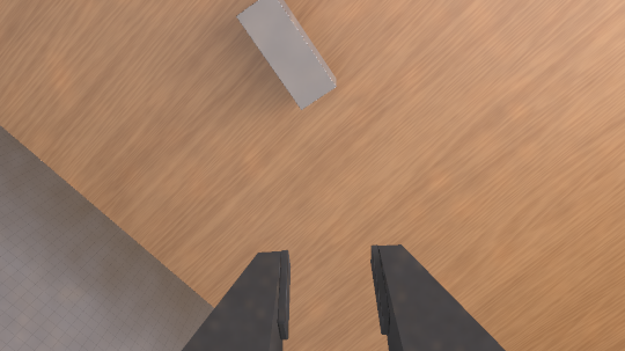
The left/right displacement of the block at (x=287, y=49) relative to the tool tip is 2.2 cm to the left.
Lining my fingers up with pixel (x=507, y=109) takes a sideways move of 17.3 cm to the right.
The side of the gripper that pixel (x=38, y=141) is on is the left.
